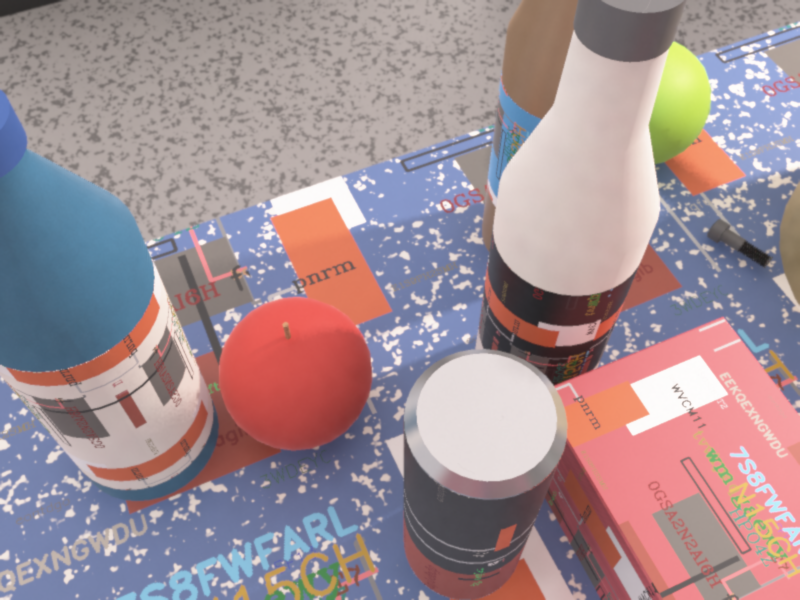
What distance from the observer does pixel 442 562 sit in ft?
1.053

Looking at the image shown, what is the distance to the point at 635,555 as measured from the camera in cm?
31.0

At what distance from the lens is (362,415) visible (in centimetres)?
41.3

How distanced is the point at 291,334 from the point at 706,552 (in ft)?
0.617

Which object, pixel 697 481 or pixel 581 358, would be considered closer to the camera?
pixel 697 481

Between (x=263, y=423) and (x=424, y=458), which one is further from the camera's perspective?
(x=263, y=423)

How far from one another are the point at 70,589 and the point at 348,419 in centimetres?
14.4

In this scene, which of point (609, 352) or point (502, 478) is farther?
point (609, 352)

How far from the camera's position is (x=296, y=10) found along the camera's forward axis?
157.4cm

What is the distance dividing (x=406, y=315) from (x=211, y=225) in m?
0.129

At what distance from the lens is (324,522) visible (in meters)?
0.383

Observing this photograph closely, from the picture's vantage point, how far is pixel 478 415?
0.871ft

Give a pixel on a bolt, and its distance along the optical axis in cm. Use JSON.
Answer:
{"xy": [737, 242], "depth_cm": 46.0}

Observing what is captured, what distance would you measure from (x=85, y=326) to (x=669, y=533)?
0.736 ft

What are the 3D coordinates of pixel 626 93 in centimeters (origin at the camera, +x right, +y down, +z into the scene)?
(6.8, -6.2, 24.9)

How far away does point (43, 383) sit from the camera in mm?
289

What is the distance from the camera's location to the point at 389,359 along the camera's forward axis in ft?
1.411

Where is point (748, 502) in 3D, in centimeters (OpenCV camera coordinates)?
(13.5, 7.8, 32.0)
